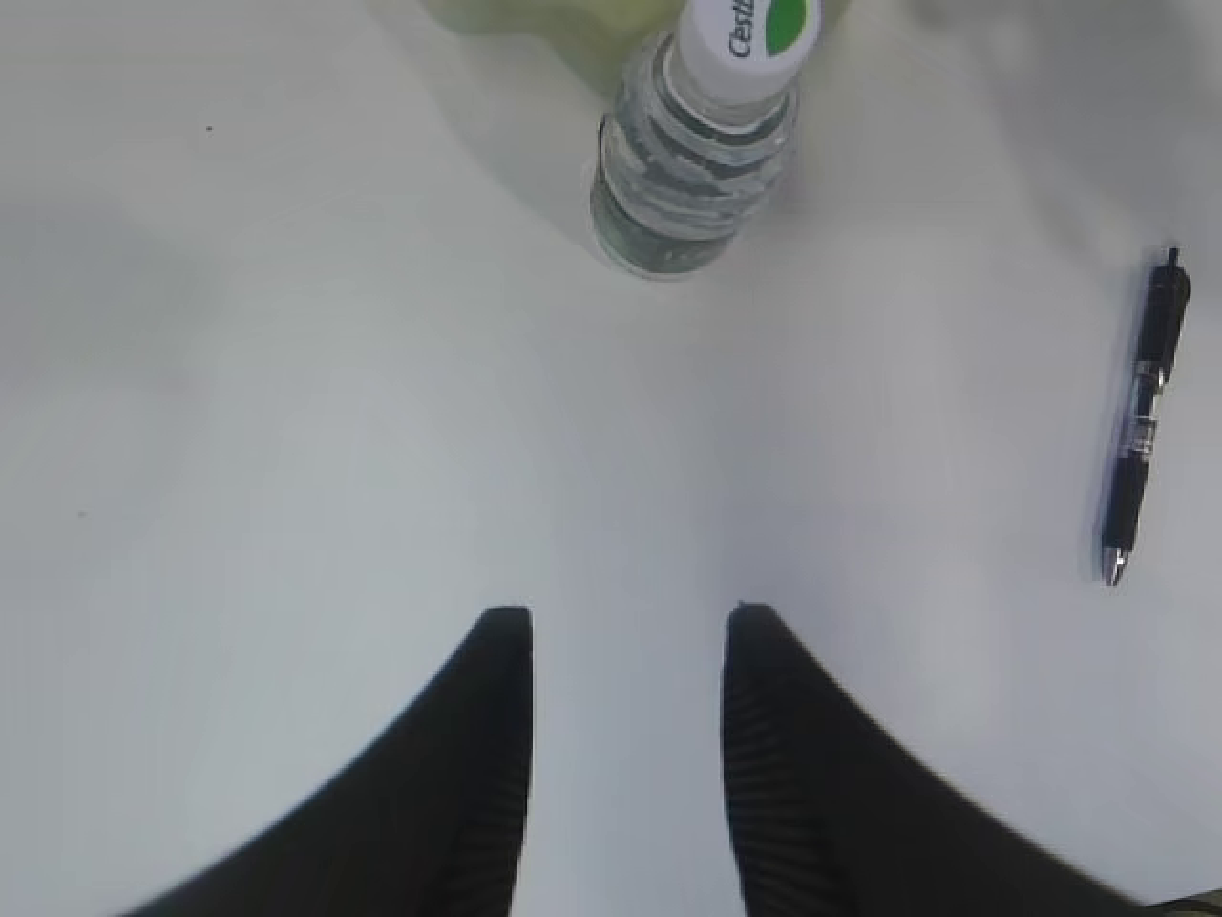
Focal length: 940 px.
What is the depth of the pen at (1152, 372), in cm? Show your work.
Actual span ≈ 14.9 cm
Edge pixels: (1110, 585), (1177, 248)
Span in pixels = √((1177 − 1110)² + (585 − 248)²) = 344 px
Depth = focal length × actual span / span in pixels = 940 × 14.9 / 344 = 40.7 cm
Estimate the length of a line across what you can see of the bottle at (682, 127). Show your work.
Actual span ≈ 5.6 cm
Edge pixels: (612, 112), (790, 151)
Span in pixels = √((790 − 612)² + (151 − 112)²) = 182 px
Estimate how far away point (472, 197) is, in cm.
39.3
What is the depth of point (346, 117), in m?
0.391
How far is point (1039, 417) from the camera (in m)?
0.406
